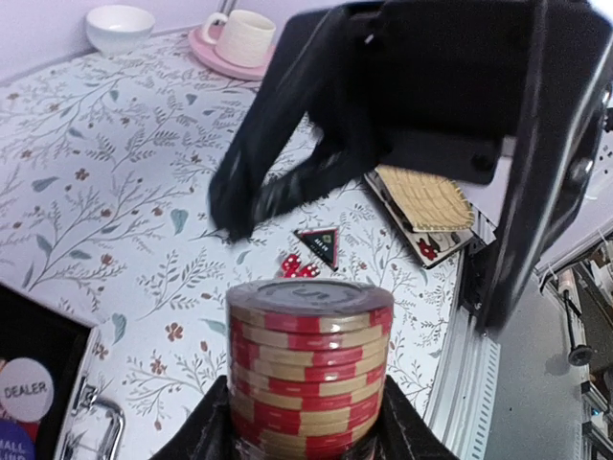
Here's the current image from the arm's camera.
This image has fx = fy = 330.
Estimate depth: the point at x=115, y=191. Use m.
approx. 0.310 m
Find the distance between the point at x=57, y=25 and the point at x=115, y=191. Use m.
approx. 0.332 m
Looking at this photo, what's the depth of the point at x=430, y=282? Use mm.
approx. 457 mm
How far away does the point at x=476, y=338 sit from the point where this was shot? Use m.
approx. 0.432 m
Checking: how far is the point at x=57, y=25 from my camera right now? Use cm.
approx. 34.2 cm
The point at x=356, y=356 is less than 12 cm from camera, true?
yes
